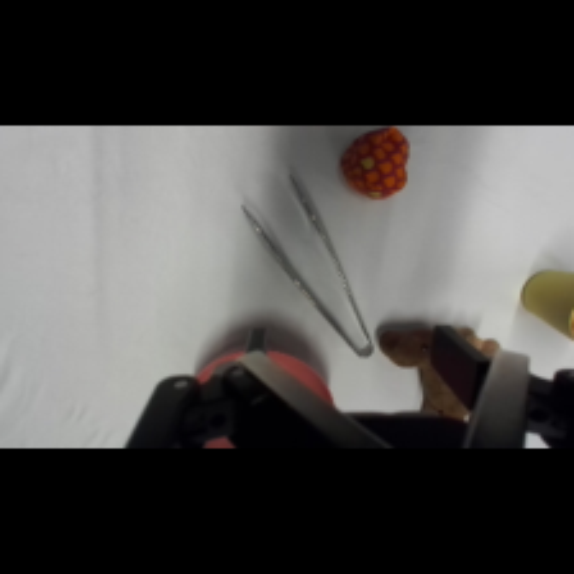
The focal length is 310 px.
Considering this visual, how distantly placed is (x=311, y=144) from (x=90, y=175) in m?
0.242

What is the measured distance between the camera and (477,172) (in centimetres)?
35.1

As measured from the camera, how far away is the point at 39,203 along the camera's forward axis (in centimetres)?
34.3

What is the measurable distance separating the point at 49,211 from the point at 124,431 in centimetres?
29.3

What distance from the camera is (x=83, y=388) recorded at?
40.1 centimetres

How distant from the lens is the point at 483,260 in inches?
14.85

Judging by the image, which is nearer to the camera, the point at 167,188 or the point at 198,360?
the point at 167,188

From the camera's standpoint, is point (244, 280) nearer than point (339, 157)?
No

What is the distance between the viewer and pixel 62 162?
33.3 cm

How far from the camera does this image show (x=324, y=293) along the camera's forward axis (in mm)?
381

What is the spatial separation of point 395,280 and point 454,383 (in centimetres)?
26.3

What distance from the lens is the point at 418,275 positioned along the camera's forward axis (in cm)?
37.9

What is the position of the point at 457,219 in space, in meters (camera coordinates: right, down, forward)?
(0.199, -0.084, 0.363)

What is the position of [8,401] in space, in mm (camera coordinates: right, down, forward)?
(-361, 143, 400)

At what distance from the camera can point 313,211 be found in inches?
13.99

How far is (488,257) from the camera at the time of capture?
14.83 inches

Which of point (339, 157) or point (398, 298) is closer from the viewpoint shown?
point (339, 157)

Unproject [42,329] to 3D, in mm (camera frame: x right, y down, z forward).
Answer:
(-301, 47, 379)

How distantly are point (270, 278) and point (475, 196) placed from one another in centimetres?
25.6

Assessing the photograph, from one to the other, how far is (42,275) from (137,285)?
10.8 centimetres

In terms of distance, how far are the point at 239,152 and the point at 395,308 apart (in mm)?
261
